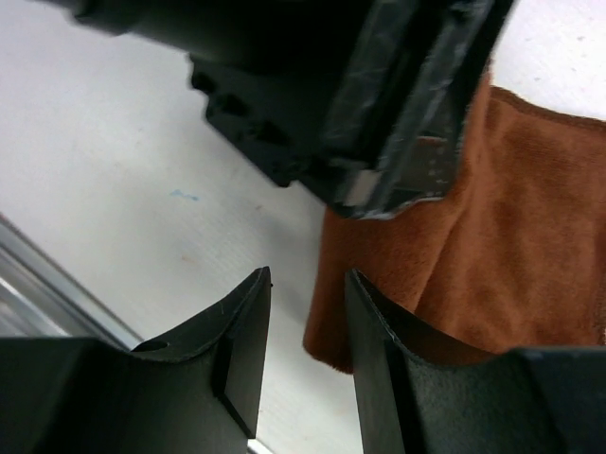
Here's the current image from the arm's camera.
**Question:** I need to know which of the spot at pixel column 174, row 153 and the spot at pixel column 398, row 104 is farther from the camera. Answer in a sentence.
**Answer:** Of the spot at pixel column 174, row 153 and the spot at pixel column 398, row 104, the one farther from the camera is the spot at pixel column 174, row 153.

**Question:** I need to know which of the spot at pixel column 472, row 144 and the spot at pixel column 510, row 260 is farther from the camera. Answer in a sentence.
**Answer:** Of the spot at pixel column 472, row 144 and the spot at pixel column 510, row 260, the one farther from the camera is the spot at pixel column 510, row 260.

**Question:** I need to know which of the spot at pixel column 250, row 318 and the spot at pixel column 454, row 158 is farther from the camera. Answer in a sentence.
**Answer:** Of the spot at pixel column 250, row 318 and the spot at pixel column 454, row 158, the one farther from the camera is the spot at pixel column 454, row 158.

**Question:** The spot at pixel column 385, row 299 is how far from the camera, in inches? Answer in a sentence.
**Answer:** Measured from the camera, the spot at pixel column 385, row 299 is 4.2 in away.

**Question:** Tell me how far it is between the spot at pixel column 398, row 104 and the spot at pixel column 174, row 153. Measure in inches. Answer in a sentence.
**Answer:** Between the spot at pixel column 398, row 104 and the spot at pixel column 174, row 153, the distance is 6.3 in.

